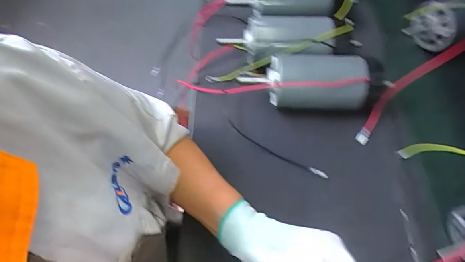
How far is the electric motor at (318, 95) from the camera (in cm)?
45.7
